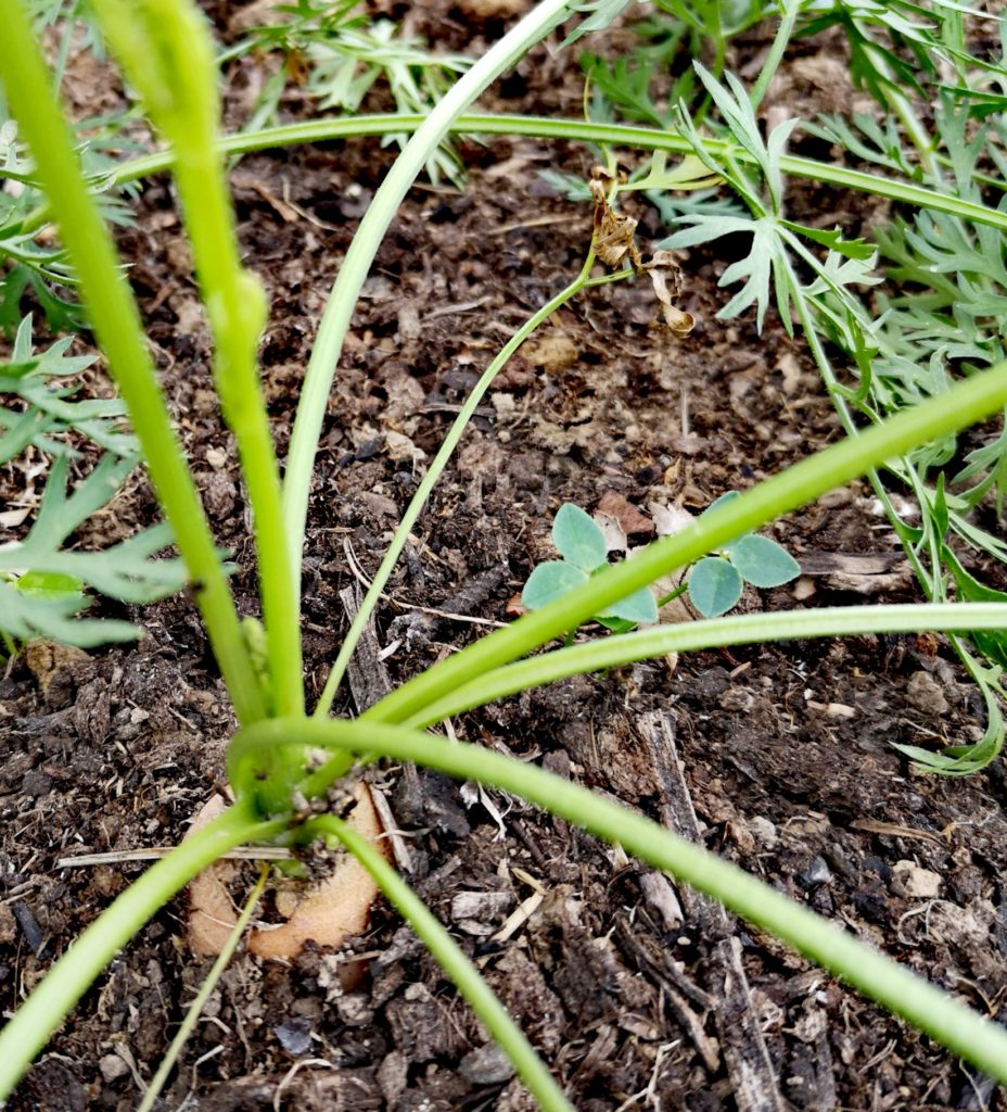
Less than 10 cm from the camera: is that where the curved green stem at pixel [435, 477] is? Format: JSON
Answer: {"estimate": false}
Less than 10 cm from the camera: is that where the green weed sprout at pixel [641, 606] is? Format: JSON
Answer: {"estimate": false}
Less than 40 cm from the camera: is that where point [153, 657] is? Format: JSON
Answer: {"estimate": true}
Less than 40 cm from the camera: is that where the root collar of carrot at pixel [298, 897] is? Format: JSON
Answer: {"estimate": true}
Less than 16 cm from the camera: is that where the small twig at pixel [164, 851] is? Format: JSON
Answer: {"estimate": false}
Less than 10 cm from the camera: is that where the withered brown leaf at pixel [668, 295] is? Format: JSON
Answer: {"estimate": false}
